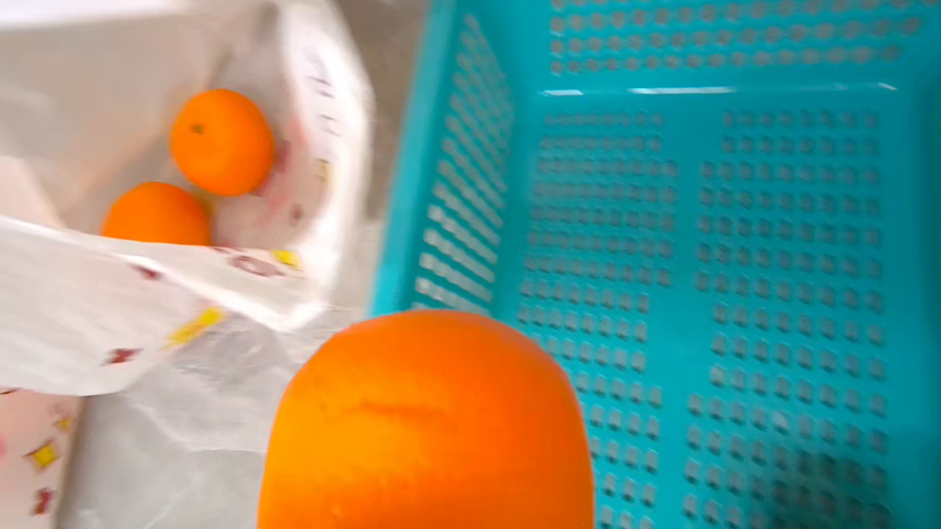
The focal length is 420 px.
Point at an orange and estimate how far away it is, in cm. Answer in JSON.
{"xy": [220, 138], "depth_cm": 29.7}
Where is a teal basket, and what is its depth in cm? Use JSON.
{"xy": [708, 165], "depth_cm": 24.0}
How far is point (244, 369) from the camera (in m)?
0.304
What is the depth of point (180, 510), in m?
0.297
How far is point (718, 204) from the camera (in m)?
0.231
